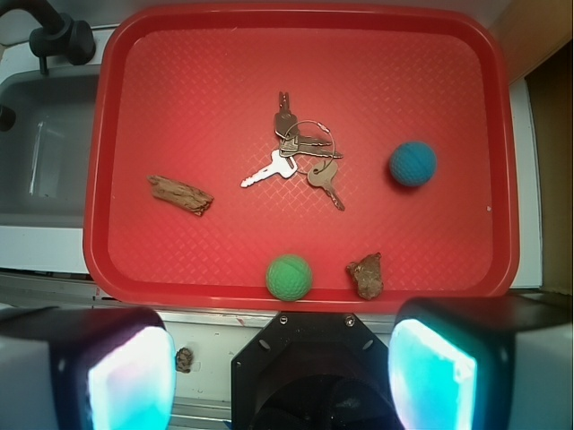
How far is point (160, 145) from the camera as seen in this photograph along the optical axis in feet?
0.982

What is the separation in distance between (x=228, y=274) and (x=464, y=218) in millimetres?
238

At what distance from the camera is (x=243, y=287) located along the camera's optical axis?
0.924 ft

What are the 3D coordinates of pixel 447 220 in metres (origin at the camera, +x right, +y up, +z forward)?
(0.171, -0.001, 0.283)

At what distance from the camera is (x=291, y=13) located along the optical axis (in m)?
0.297

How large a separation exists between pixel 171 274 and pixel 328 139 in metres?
0.204

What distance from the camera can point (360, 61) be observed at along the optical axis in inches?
11.88

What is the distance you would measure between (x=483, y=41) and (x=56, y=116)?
1.592 ft

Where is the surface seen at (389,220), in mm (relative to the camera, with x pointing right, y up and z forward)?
(113, -1, 285)

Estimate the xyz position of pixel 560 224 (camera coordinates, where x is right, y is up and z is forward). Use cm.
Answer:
(28.8, -0.5, 26.8)

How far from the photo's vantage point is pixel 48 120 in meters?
0.331

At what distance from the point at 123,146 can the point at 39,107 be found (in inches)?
5.67

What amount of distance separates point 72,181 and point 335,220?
0.962 ft

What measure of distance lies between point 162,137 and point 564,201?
16.07 inches

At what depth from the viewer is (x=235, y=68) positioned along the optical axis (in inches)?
12.04

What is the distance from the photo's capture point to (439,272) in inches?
10.97

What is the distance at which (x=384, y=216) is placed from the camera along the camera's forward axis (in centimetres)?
28.5

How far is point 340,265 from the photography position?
282 millimetres
